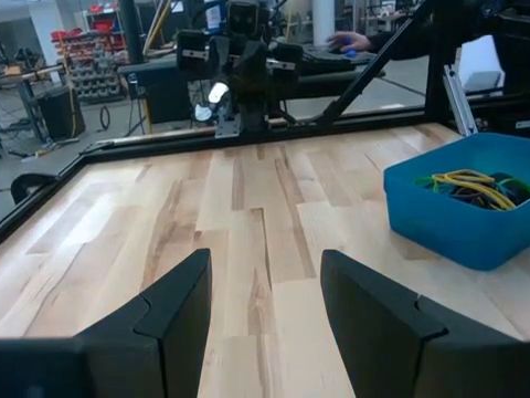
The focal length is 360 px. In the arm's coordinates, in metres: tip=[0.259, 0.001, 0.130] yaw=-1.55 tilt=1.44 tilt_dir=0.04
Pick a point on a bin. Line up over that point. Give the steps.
Bin: pixel (480, 222)
Spot straight below the gripper: below the picture
Offset right in the picture ≈ 0.159 m
Offset up in the picture ≈ 0.136 m
Picture right, in the arm's axes = (cos(yaw), sin(yaw)) = (cos(-1.55), sin(-1.55)) = (0.021, -1.000)
Picture up, in the arm's axes = (-sin(yaw), cos(yaw)) = (1.000, 0.021)
Move = offset right × picture right + offset up × picture up = 0.159 × (0.021, -1.000) + 0.136 × (1.000, 0.021) = (0.139, -0.156) m
Target = tip + move = (0.259, 0.001) + (0.139, -0.156) = (0.398, -0.155) m
Length of the move = √(0.139² + (-0.156)²) = 0.209 m
Already lined up (within 0.02 m)? 0.209 ≥ 0.02, so no
